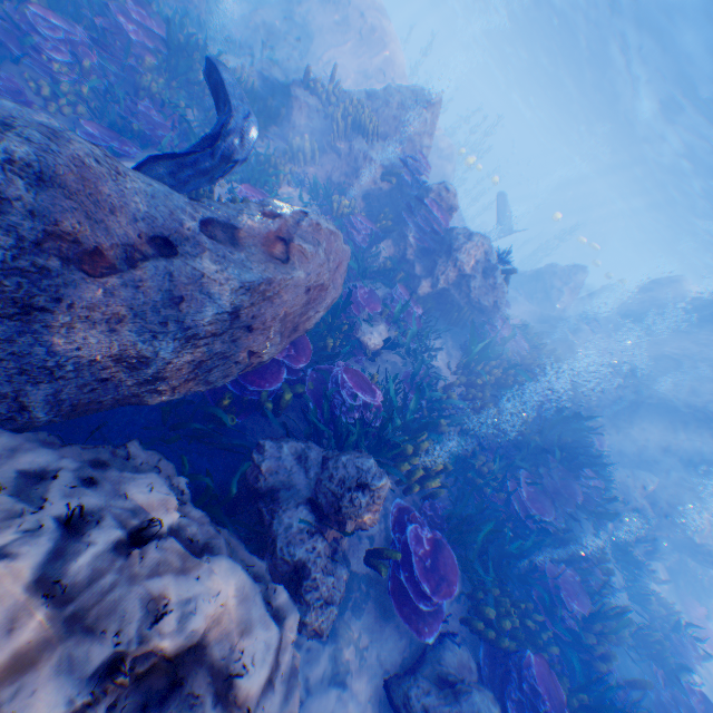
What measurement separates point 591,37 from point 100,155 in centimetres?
2851

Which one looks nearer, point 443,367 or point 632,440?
point 443,367

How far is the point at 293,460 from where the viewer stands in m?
4.68

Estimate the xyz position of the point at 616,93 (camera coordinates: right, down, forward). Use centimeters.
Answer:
(1659, -1680, 2273)

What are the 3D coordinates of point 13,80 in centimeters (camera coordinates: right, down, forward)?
(-627, -505, 652)

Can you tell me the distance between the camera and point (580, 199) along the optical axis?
148 feet

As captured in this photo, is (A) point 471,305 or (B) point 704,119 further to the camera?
(B) point 704,119

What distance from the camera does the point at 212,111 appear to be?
29.8 ft

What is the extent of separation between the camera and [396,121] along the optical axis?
450 inches

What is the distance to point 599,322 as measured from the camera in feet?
69.8

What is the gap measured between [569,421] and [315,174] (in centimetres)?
1034

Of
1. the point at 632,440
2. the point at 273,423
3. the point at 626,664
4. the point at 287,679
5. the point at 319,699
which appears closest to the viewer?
the point at 287,679

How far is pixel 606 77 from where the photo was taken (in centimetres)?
2239

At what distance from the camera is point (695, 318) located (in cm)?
1755

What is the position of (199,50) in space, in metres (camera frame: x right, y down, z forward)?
(-4.08, -7.96, 9.28)

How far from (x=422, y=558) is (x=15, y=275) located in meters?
5.87

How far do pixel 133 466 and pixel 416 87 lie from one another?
44.9 feet

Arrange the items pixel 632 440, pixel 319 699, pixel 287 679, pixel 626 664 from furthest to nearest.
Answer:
1. pixel 632 440
2. pixel 626 664
3. pixel 319 699
4. pixel 287 679

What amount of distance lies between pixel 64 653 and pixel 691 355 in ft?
73.2

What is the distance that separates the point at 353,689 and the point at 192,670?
3706 mm

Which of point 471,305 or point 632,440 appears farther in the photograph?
point 632,440

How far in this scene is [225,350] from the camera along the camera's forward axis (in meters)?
4.39

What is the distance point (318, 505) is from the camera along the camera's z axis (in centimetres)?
450
